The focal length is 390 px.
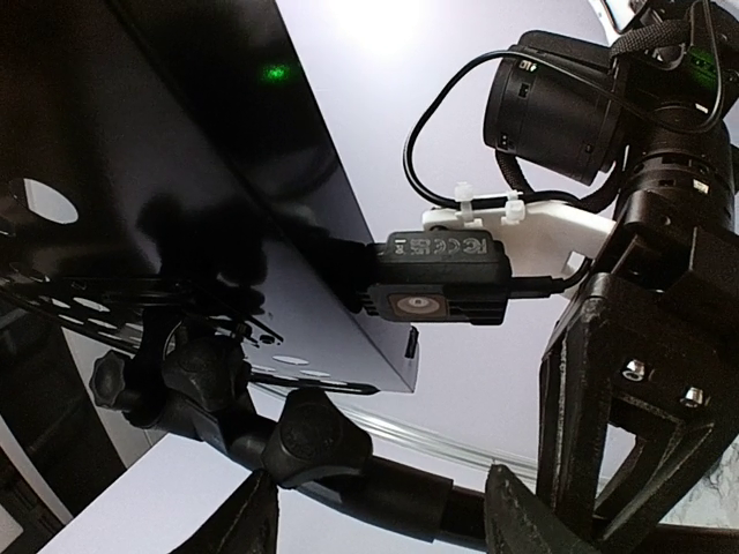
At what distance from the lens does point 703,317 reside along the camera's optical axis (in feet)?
0.278

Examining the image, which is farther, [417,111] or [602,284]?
[417,111]

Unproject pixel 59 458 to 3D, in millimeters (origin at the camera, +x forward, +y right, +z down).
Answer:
(1487, -1729, 947)

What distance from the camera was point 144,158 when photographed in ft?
0.226

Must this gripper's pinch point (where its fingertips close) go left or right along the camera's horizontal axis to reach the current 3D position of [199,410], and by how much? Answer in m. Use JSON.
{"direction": "left", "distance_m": 0.063}

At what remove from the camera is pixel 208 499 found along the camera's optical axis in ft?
1.897

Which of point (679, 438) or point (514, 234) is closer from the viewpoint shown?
point (679, 438)

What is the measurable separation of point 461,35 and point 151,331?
50.5 centimetres

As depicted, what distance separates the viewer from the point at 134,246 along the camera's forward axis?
0.345 feet

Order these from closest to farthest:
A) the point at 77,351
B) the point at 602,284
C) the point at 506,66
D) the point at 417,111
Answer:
the point at 602,284, the point at 506,66, the point at 417,111, the point at 77,351

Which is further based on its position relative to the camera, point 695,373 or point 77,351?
point 77,351

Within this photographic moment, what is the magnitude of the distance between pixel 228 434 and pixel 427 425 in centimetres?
68.6

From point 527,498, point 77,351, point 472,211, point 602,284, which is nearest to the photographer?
point 527,498

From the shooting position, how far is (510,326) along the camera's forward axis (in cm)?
59.5

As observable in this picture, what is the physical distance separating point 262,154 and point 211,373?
0.230ft

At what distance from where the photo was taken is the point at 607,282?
96 millimetres

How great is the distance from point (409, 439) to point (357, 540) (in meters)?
0.248

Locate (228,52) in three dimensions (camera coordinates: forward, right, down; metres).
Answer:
(0.061, -0.028, -0.044)

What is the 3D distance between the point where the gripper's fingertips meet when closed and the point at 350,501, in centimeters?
2.1

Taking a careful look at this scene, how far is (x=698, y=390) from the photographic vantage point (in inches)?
3.17

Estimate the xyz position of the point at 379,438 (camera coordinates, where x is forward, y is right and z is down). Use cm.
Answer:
(76.9, 0.5, 31.8)

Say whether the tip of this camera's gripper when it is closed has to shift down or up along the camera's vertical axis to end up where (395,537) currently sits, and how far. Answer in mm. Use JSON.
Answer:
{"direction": "down", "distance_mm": 372}

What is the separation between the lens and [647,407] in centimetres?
9.2

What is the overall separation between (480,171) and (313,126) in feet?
1.496

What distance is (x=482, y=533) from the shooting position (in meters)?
0.102

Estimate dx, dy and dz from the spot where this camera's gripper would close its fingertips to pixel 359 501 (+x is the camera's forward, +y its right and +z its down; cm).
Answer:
(1.3, -0.6, 1.3)
